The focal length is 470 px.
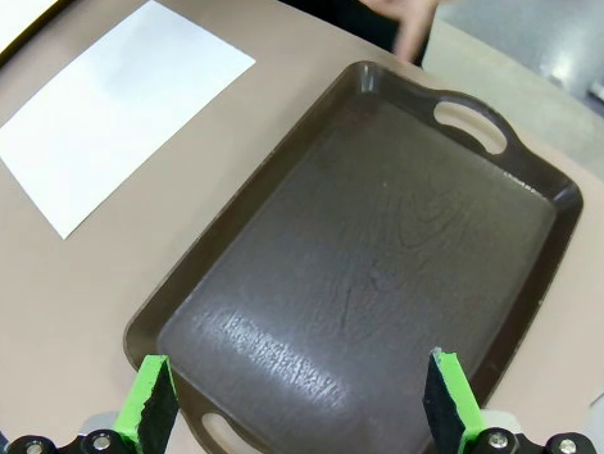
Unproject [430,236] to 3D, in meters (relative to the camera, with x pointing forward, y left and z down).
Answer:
(0.378, -0.107, 0.008)

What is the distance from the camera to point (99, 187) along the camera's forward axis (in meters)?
0.420

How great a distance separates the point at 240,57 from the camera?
0.464m

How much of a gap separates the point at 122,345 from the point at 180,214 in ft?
0.409

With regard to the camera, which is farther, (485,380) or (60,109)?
(60,109)

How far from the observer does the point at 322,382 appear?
13.36 inches

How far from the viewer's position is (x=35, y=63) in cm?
49.5

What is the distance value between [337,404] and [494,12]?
145.6 centimetres

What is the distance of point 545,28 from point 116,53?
1384mm

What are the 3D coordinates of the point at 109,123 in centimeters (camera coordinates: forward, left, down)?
(44.7, 19.8, -10.7)

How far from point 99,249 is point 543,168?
16.16 inches

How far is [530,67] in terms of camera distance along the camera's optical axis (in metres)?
1.257

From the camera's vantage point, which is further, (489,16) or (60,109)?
(489,16)

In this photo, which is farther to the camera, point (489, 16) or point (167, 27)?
point (489, 16)

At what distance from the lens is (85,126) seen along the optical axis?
1.471ft

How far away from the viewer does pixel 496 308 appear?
35.4 centimetres

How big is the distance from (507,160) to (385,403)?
0.237 meters

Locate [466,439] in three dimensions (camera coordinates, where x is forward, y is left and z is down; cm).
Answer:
(9.5, -3.8, 4.8)

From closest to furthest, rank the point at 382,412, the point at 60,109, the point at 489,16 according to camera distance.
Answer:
1. the point at 382,412
2. the point at 60,109
3. the point at 489,16

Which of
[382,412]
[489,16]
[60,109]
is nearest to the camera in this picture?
[382,412]

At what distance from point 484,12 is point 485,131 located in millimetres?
1215

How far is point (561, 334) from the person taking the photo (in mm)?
353

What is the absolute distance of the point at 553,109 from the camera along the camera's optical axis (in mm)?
1212
